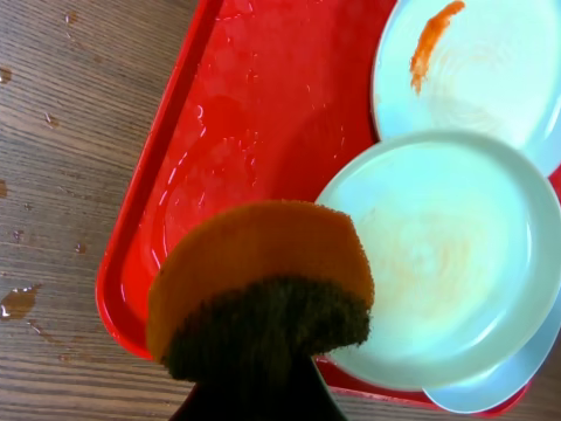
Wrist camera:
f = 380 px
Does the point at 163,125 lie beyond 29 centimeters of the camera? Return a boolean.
false
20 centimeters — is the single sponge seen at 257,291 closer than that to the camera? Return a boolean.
true
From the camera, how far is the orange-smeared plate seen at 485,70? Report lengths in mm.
Maybe 293 millimeters.
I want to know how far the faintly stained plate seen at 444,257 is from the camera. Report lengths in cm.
Close to 25.4 centimeters.
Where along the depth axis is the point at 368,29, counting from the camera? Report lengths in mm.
262 millimeters from the camera.
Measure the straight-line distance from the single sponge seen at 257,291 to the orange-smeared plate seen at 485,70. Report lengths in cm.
I get 29.8 centimeters.
